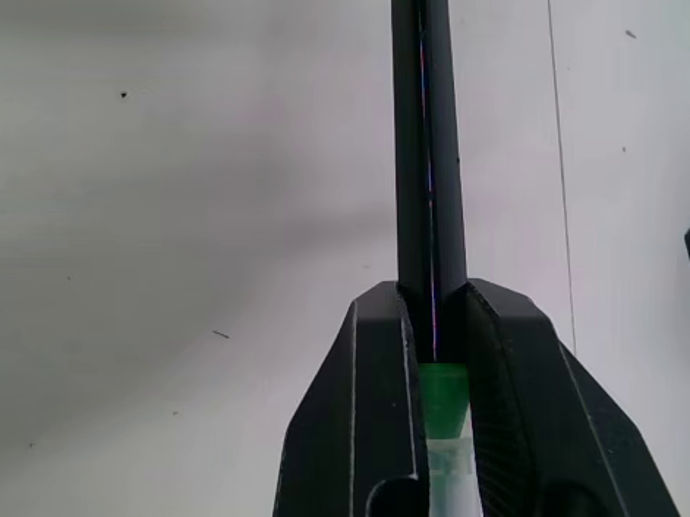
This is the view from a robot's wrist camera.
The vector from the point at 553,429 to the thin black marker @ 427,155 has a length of 50 mm.
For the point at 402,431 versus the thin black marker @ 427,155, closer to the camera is the point at 402,431.
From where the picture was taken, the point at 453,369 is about 89 mm away.
